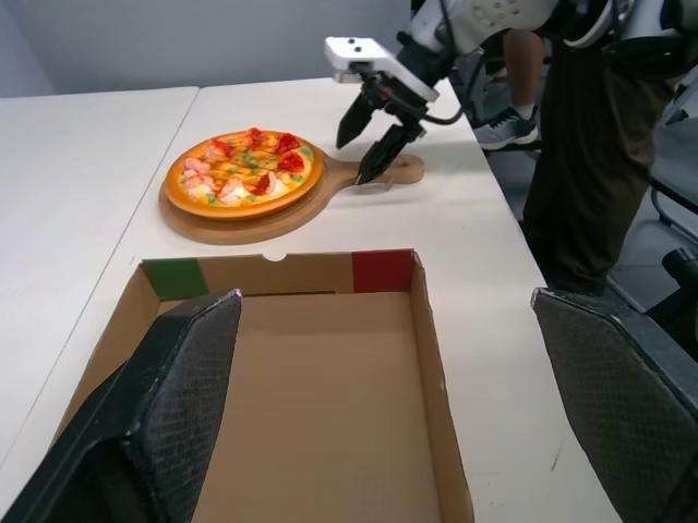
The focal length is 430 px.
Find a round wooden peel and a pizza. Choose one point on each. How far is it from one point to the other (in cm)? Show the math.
Round wooden peel: pixel (202, 229), depth ~ 41.6 cm
Pizza: pixel (238, 173), depth ~ 44.4 cm
Gap across the image ~ 6.6 cm
Depth gap = 44.4 - 41.6 = 2.8 cm
Straight-line distance = sqrt(gap across the image**2 + depth gap**2) = sqrt(6.6**2 + 2.8**2) = 7.2 cm
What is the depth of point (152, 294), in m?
0.341
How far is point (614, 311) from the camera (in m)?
0.075
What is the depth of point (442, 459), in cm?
23.6
